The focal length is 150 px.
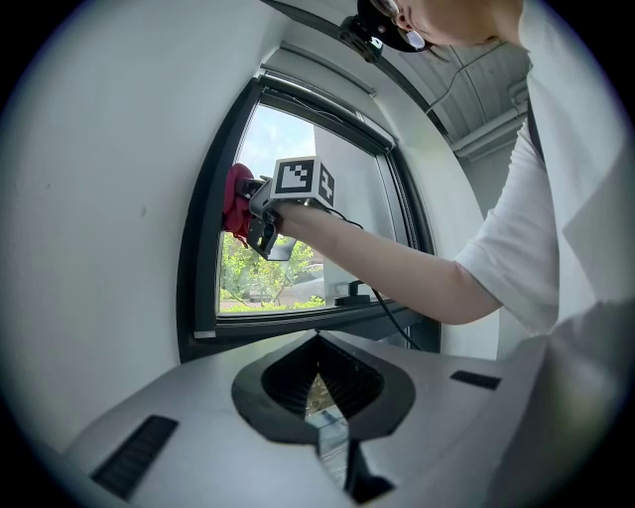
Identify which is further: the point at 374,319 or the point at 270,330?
the point at 374,319

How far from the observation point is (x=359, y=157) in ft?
2.23

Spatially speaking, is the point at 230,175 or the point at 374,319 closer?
the point at 230,175

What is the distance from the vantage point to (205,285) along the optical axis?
189 mm

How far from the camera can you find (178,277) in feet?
0.48

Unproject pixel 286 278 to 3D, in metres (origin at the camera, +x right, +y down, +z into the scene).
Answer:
(-0.074, 0.058, 0.375)

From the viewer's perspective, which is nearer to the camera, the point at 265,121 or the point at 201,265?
the point at 201,265

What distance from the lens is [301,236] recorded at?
214 millimetres

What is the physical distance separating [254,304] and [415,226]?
0.66 m

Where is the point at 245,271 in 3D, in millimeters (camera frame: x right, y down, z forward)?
(-159, 36, 322)

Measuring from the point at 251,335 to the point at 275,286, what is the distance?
6.23 inches

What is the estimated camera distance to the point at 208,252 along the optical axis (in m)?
0.20

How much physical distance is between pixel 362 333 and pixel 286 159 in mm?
391

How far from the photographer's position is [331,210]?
20.8 centimetres

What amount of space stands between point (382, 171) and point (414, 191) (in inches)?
8.21

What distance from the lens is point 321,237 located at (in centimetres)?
19.7

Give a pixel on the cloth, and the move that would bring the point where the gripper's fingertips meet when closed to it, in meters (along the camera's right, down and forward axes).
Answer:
(237, 203), offset (-0.150, -0.149, 0.138)

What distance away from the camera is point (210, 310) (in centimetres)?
18.4
